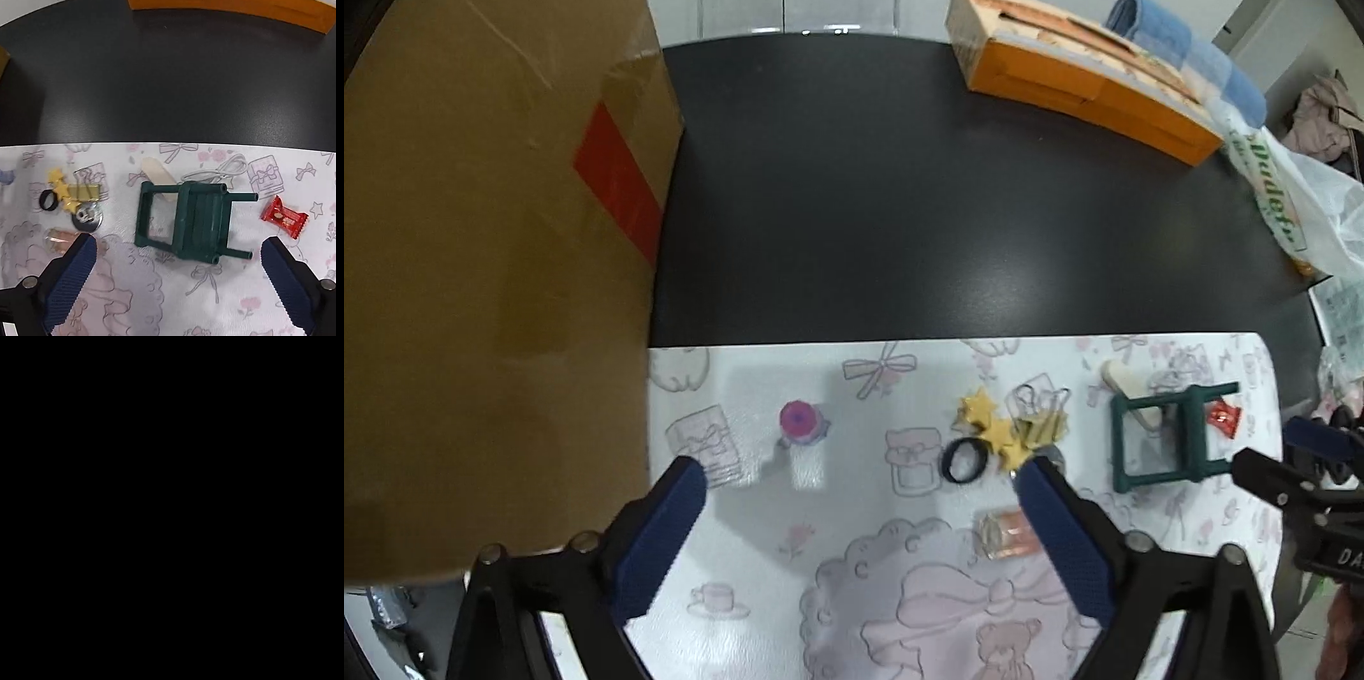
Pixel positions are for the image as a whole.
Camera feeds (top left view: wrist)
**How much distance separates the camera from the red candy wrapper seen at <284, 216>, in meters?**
0.196 meters.

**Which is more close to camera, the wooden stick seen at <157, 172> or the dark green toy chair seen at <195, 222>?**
The dark green toy chair.

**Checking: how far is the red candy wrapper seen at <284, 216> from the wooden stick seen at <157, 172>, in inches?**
5.5 inches.

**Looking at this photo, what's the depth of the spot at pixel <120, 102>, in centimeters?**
25.5 centimeters.

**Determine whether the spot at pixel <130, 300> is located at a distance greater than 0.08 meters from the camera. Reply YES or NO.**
YES.

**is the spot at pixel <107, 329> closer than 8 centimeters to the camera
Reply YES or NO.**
NO.

